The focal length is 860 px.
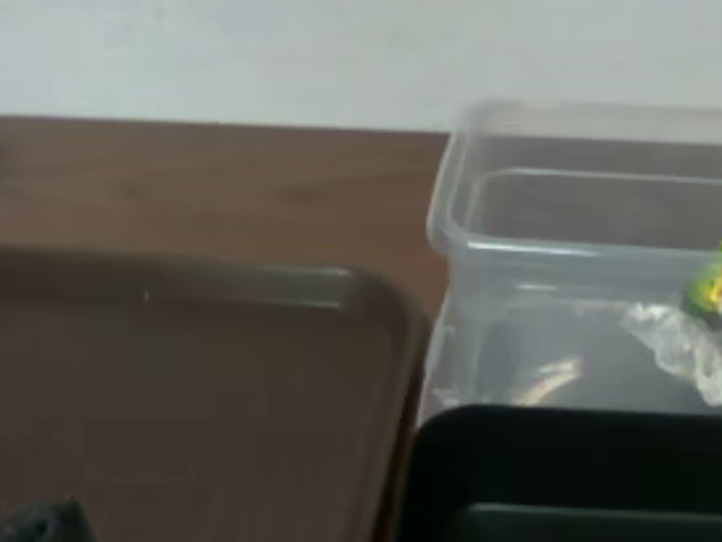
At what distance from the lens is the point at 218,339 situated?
41.3cm

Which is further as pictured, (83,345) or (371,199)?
(371,199)

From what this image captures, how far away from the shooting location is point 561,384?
0.34 metres

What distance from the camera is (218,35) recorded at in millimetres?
610

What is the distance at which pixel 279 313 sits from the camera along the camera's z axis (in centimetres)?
42.9

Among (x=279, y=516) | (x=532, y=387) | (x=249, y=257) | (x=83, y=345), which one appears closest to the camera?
(x=279, y=516)

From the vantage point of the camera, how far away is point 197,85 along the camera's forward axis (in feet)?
2.08

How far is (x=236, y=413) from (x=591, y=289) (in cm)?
15.5

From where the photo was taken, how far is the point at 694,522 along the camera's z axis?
299 millimetres

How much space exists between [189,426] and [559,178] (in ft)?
0.63

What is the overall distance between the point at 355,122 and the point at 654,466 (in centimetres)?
38.9

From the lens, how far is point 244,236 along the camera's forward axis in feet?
1.64

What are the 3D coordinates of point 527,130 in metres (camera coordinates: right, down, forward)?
(0.075, -0.063, 0.377)

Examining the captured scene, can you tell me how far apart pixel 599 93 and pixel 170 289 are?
321 millimetres

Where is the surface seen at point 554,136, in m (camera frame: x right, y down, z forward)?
(0.087, -0.060, 0.376)

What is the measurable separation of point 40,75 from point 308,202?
0.808 feet

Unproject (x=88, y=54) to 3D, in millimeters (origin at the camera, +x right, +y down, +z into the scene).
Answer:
(-187, -152, 635)

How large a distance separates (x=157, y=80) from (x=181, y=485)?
378 millimetres

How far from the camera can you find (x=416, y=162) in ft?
1.89

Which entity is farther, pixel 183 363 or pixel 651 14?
pixel 651 14

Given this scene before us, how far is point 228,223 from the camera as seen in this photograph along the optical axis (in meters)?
0.52

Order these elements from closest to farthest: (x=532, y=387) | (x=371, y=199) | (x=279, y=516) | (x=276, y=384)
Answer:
(x=279, y=516)
(x=532, y=387)
(x=276, y=384)
(x=371, y=199)
